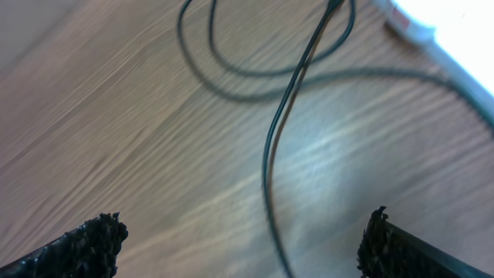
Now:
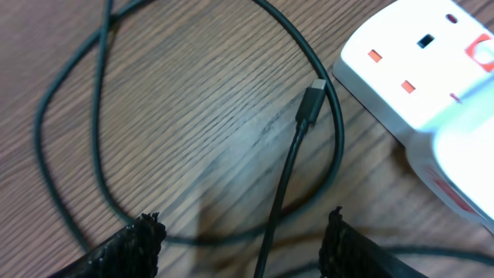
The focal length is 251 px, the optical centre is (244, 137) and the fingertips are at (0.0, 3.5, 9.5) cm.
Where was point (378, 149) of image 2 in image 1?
[375, 24]
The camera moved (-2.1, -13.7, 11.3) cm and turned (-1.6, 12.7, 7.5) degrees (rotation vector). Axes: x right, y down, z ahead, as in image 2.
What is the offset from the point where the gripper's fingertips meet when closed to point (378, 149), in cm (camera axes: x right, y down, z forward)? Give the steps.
Same point in image 1: (375, 24)
Lens distortion: small
With the camera's turn undone = (375, 24) rotated by (1.6, -12.7, -7.5) degrees = (297, 13)
Disparity in y = 13 - 149 = -136 px
Pixels from centre = 13 - 137 = -124 px
Depth = (focal length × move down - pixels from centre × move ahead) / disparity = (251 × (-13.7) - (-124) × 11.3) / (-136) = (-3438.7 - (-1401.2)) / (-136) = -2037.5 / (-136) = 15.0 cm
Right of the camera = (x - centre x) × depth / focal length = (378 - 244) × 15.0 / 251 = 8.0 cm
Down from the camera = (y - centre y) × depth / focal length = (149 - 137) × 15.0 / 251 = 0.7 cm
From the fingertips = (right, down, depth) - fingertips = (8.0, 0.7, 15.0) - (0.0, 3.5, 9.5) = (8.0, -2.8, 5.5) cm
If I closed now, would that point be between the fingertips? no
